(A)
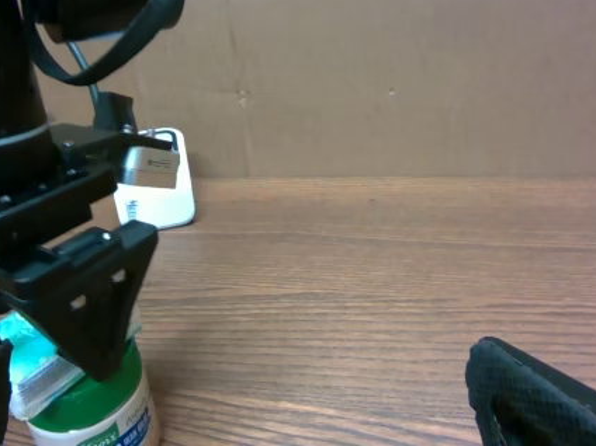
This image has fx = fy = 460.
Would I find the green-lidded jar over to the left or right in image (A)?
left
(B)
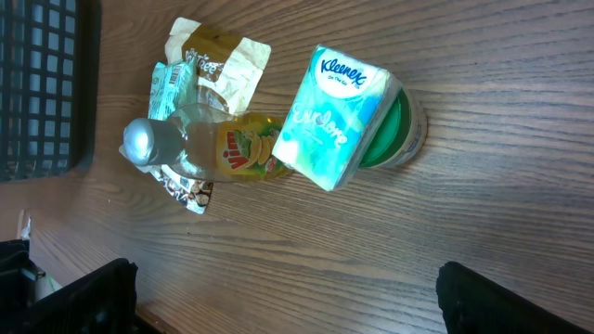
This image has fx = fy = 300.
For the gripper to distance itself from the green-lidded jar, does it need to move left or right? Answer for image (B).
left
